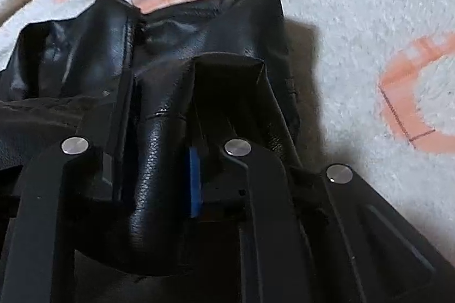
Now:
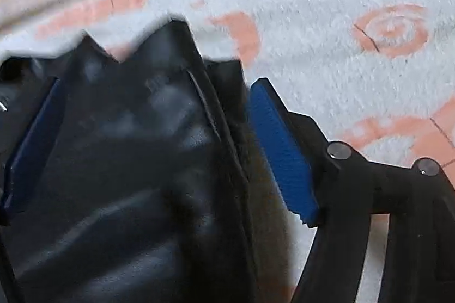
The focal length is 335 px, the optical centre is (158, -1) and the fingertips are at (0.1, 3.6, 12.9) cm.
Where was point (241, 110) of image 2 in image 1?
[283, 42]
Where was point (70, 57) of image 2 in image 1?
[89, 13]
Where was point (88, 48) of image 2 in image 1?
[109, 2]
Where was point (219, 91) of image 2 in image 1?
[257, 23]
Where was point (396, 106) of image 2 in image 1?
[448, 22]
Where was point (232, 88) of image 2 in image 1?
[270, 16]
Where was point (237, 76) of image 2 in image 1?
[274, 4]
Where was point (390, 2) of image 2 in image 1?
out of view
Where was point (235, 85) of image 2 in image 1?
[273, 13]
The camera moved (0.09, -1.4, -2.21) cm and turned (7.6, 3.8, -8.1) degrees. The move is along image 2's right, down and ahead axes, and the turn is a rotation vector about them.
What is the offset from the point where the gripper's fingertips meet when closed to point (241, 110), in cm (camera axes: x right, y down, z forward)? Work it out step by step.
Same point in image 1: (283, 42)
Lens distortion: too large to triangulate
Estimated depth ~ 19.9 cm
Right of the camera ~ 5.2 cm
Down from the camera ~ 7.0 cm
From the fingertips = (right, down, depth) - fingertips = (5.2, 7.0, 19.9) - (0.1, 3.6, 12.9) = (5.1, 3.4, 7.0) cm
Between the fingers? no
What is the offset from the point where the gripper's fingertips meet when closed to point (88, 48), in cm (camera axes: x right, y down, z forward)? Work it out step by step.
Same point in image 1: (109, 2)
Lens distortion: too large to triangulate
Estimated depth ~ 33.8 cm
Right of the camera ~ -7.2 cm
Down from the camera ~ 5.1 cm
From the fingertips = (right, down, depth) - fingertips = (-7.2, 5.1, 33.8) - (0.1, 3.6, 12.9) = (-7.3, 1.5, 20.9) cm
Between the fingers? no
